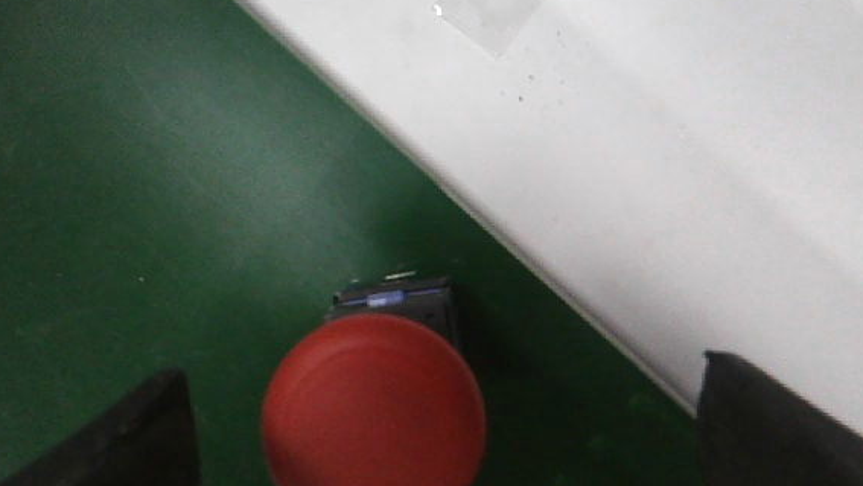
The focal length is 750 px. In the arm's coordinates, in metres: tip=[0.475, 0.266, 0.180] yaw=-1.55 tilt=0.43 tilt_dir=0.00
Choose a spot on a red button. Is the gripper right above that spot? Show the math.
Red button: at (373, 407)
Where the gripper would land: (459, 413)
Error right in the image ≈ -0.014 m
Error up in the image ≈ 0.001 m
Image right, in the arm's axes = (cos(yaw), sin(yaw)) = (cos(-1.55), sin(-1.55)) = (0.021, -1.000)
Image up, in the arm's axes = (-sin(yaw), cos(yaw)) = (1.000, 0.021)
Move = error right × image right + error up × image up = -0.014 × (0.021, -1.000) + 0.001 × (1.000, 0.021) = (0.001, 0.014) m
Goal = tip + move = (0.475, 0.266) + (0.001, 0.014) = (0.476, 0.280) m
Distance to move = √(0.001² + 0.014²) = 0.014 m
Lined up (within 0.02 m)? 0.014 < 0.02, so yes
